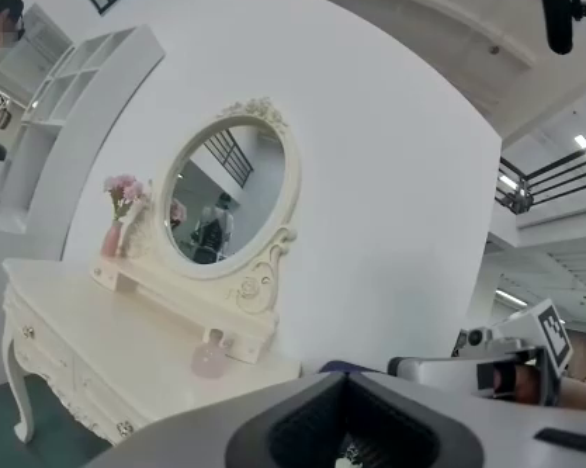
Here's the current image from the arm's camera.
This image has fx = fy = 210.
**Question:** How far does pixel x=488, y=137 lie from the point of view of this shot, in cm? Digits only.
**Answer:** 74.0

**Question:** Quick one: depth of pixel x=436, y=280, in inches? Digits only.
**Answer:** 25.7

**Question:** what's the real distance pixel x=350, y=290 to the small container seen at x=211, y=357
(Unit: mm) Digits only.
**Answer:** 473

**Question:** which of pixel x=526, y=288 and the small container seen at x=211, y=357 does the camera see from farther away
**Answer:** pixel x=526, y=288

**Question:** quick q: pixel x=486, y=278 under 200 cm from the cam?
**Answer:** No

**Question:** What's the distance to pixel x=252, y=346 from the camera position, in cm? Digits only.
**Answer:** 54.0

